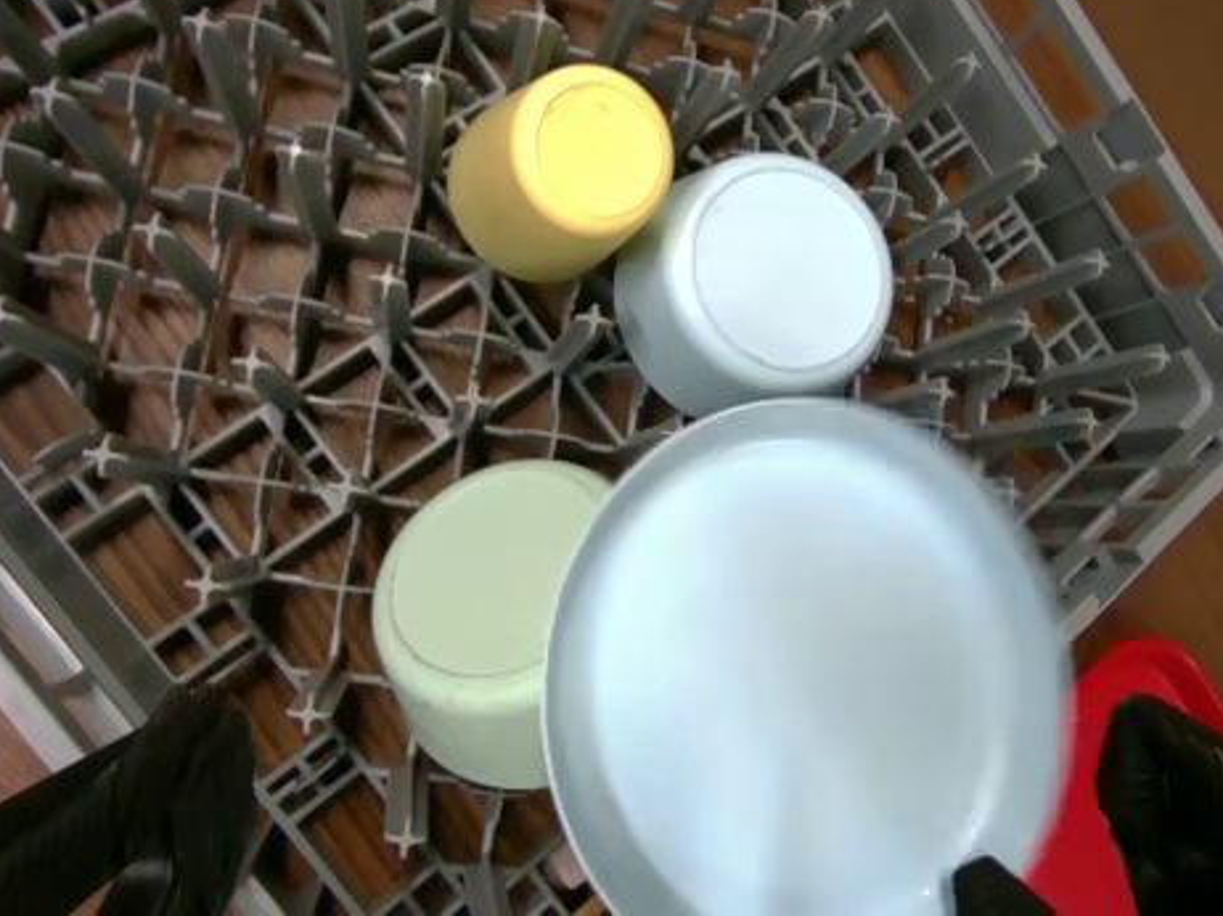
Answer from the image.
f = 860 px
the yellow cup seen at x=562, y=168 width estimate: 6.4 cm.
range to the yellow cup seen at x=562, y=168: 28.6 cm.
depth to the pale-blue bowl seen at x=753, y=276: 33.6 cm.
